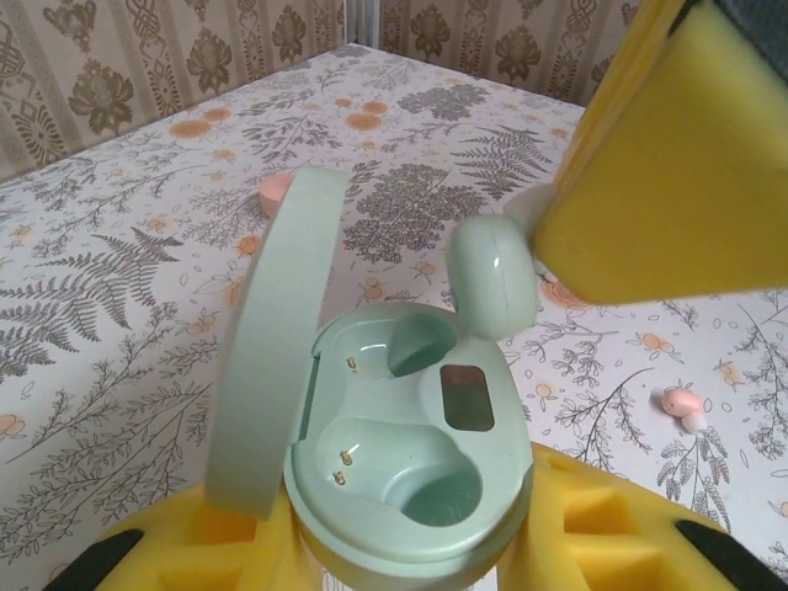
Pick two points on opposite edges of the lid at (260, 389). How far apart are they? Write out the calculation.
Actual span: about 5.0 cm
Endpoints: (232, 509), (312, 168)
Span in the image = sqrt((312 - 232)^2 + (509 - 168)^2) = 350 px
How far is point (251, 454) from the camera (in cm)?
5.7
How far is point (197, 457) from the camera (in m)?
0.244
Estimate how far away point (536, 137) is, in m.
0.531
